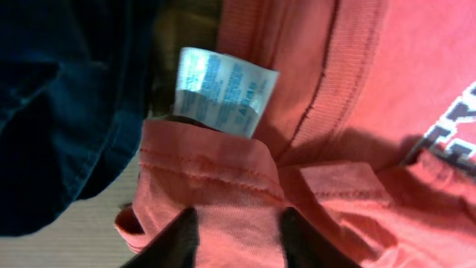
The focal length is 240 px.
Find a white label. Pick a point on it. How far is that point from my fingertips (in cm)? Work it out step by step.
Where the fingertips would meet: pixel (237, 220), depth ≈ 9.5 cm
White label: pixel (224, 88), depth ≈ 9.5 cm
Forward = object depth - fingertip depth = 9.5 - 9.5 = 0.0 cm
Right of the fingertips ≈ -0.5 cm
Down from the fingertips ≈ -5.2 cm
Total distance = √(forward² + right² + down²) = √(0.0² + (-0.5)² + (-5.2)²) = 5.2 cm
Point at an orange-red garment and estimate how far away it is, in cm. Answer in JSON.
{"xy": [372, 101], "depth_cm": 10.2}
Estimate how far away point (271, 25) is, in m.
0.086
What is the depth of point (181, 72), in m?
0.090
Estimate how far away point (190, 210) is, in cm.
8.8
